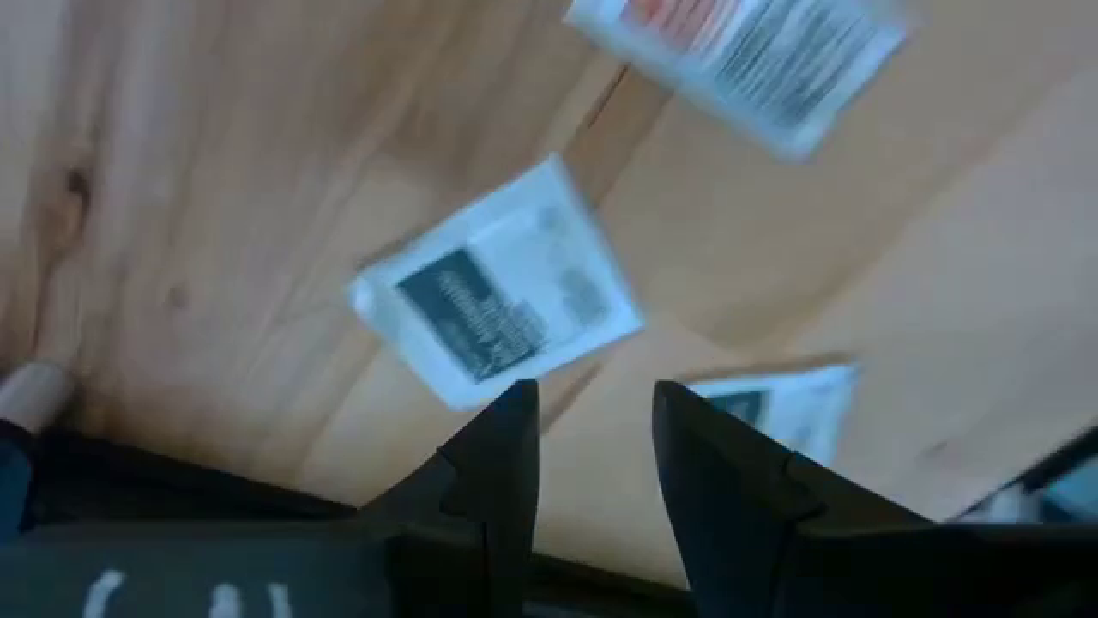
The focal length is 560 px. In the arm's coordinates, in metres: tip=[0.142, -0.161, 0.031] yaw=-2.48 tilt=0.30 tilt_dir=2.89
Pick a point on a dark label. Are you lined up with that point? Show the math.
Dark label: pixel (486, 328)
Spot straight below the gripper: (568, 316)
Error right in the picture ≈ -0.020 m
Error up in the picture ≈ -0.002 m
Picture right, in the arm's axes = (cos(yaw), sin(yaw)) = (cos(-2.48), sin(-2.48)) = (-0.789, -0.614)
Picture up, in the arm's axes = (-sin(yaw), cos(yaw)) = (0.614, -0.789)
Move = error right · picture right + error up · picture up = -0.020 · (-0.789, -0.614) + (-0.002) · (0.614, -0.789) = (0.015, 0.014) m
Target = tip + move = (0.142, -0.161) + (0.015, 0.014) = (0.157, -0.147) m
Length of the move = √(0.015² + 0.014²) = 0.021 m
Lined up (within 0.02 m)? 0.021 ≥ 0.02, so no
